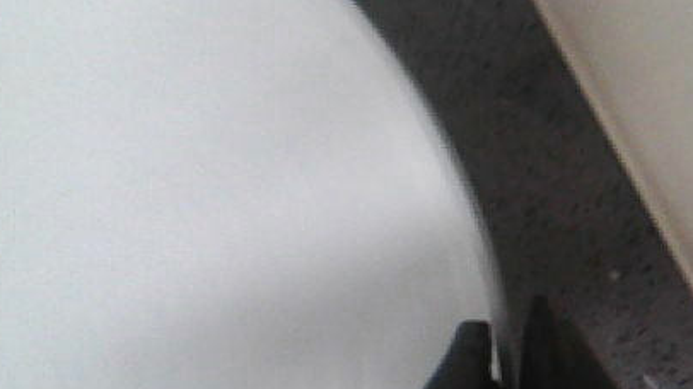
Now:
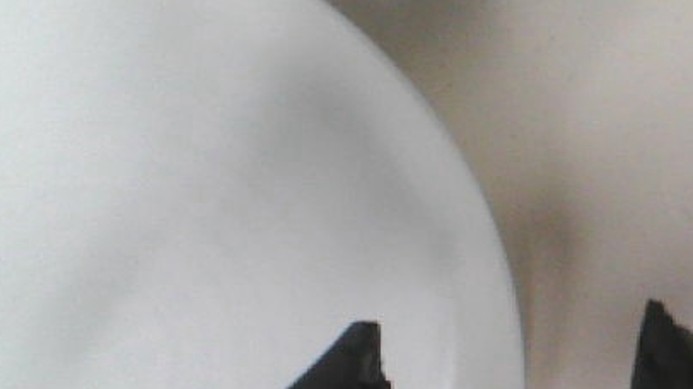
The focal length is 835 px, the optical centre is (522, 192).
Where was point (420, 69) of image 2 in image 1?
out of view
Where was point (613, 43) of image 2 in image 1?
out of view
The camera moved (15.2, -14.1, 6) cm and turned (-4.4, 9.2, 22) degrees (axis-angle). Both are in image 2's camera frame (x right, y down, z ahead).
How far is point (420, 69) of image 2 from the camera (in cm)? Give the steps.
Match in image 1: out of view, so can't triangulate
Depth ≈ 17.7 cm
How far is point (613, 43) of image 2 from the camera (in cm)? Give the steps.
Match in image 1: out of view, so can't triangulate
Depth ≈ 17.6 cm
